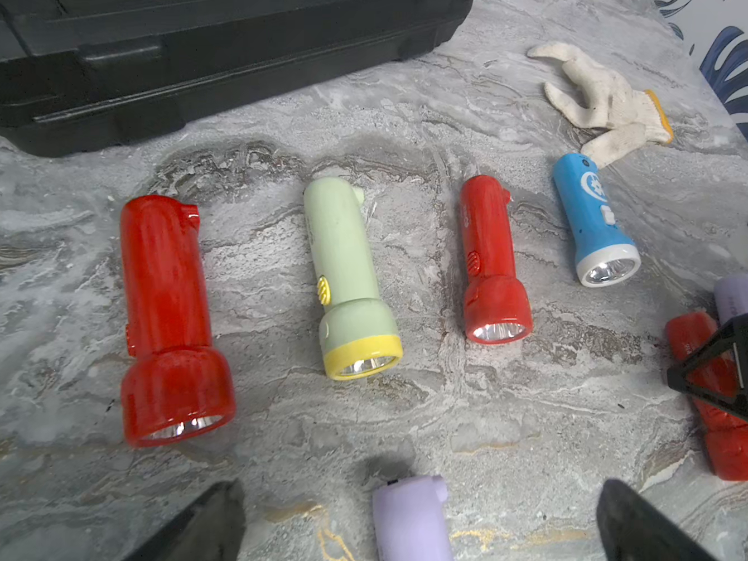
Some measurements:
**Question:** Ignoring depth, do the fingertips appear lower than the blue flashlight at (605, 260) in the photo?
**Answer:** yes

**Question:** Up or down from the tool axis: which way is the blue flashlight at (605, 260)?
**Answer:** down

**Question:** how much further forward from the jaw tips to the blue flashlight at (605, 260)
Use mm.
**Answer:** 209

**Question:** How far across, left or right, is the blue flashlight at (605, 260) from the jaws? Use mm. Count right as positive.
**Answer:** 144

